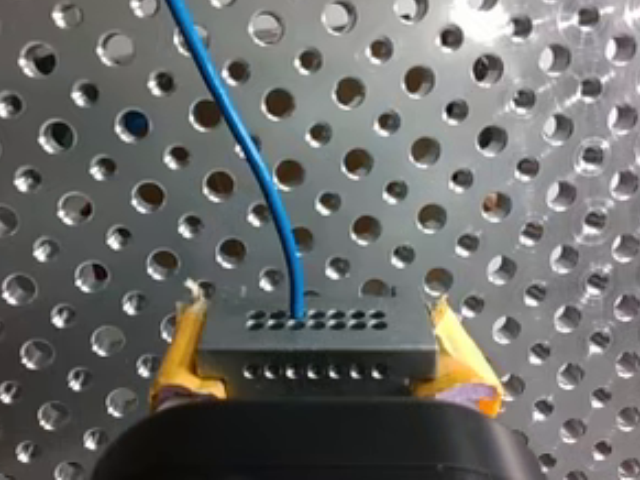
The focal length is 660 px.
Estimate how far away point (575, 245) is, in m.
0.206
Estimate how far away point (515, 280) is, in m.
0.206
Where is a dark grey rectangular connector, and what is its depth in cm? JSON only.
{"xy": [350, 353], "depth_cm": 11.8}
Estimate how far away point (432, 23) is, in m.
0.184
